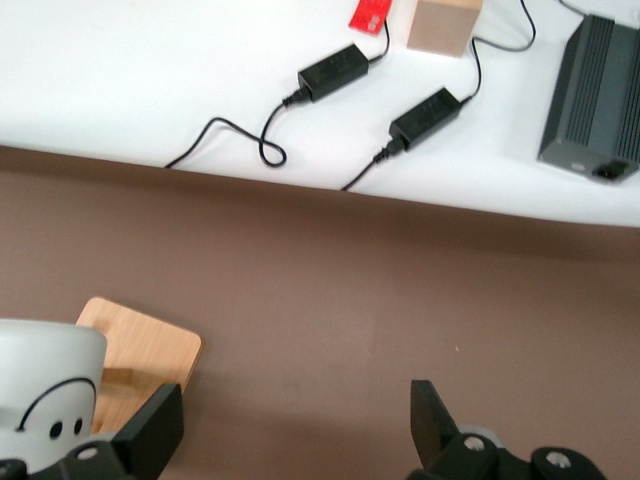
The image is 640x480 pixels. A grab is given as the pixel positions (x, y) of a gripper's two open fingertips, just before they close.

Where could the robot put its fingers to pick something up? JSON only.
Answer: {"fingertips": [[407, 104], [446, 138]]}

